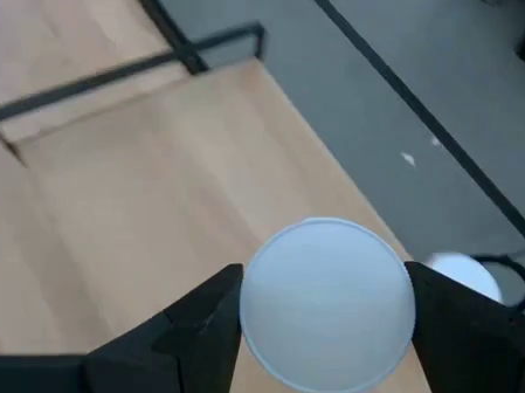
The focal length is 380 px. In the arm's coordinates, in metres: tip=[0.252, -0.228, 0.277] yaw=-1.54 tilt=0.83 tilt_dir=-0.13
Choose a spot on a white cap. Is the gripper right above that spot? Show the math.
White cap: pixel (327, 300)
Going straight down, the gripper lands at: (321, 277)
Offset right in the picture ~ -0.001 m
Offset up in the picture ~ -0.009 m
Picture right, in the arm's axes = (cos(yaw), sin(yaw)) = (cos(-1.54), sin(-1.54)) = (0.031, -1.000)
Picture up, in the arm's axes = (-sin(yaw), cos(yaw)) = (1.000, 0.031)
Move = offset right * picture right + offset up * picture up = -0.001 * (0.031, -1.000) + (-0.009) * (1.000, 0.031) = (-0.009, 0.001) m
Goal = tip + move = (0.252, -0.228) + (-0.009, 0.001) = (0.243, -0.227) m
Distance to move = sqrt((-0.009)**2 + 0.001**2) = 0.009 m
Lined up (within 0.02 m)? 0.009 < 0.02, so yes
